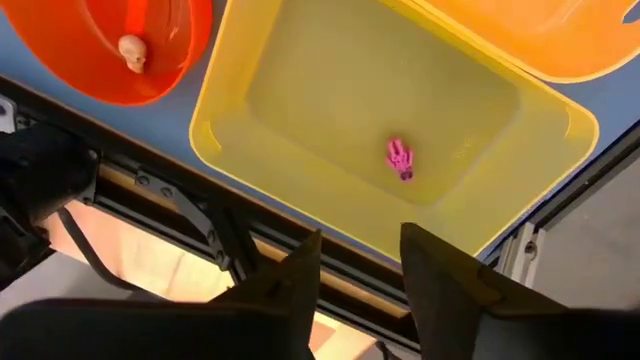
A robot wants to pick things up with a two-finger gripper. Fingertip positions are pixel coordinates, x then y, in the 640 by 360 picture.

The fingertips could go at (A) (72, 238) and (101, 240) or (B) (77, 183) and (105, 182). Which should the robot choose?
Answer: A

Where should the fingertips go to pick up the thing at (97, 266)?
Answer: [[71, 249], [110, 243]]

